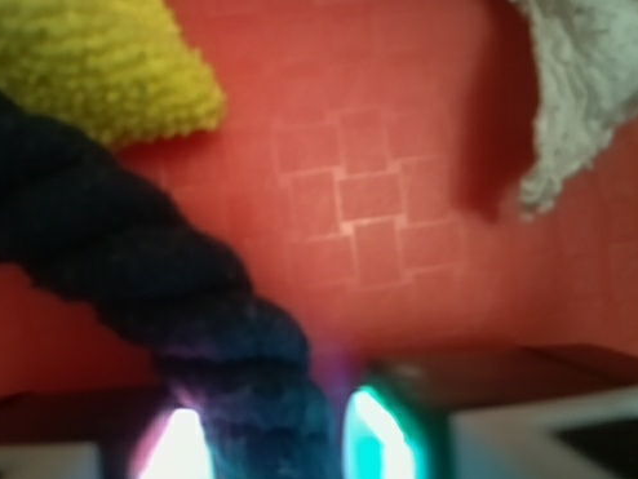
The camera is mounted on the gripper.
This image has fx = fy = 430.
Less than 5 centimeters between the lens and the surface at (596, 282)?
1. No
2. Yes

1.

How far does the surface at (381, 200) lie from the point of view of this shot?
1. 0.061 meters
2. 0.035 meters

1.

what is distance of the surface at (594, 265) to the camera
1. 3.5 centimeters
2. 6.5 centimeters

2.

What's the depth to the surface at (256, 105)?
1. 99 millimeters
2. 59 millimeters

2.

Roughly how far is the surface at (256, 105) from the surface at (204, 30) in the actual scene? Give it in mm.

13 millimeters

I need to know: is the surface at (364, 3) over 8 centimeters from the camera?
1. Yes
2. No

2.

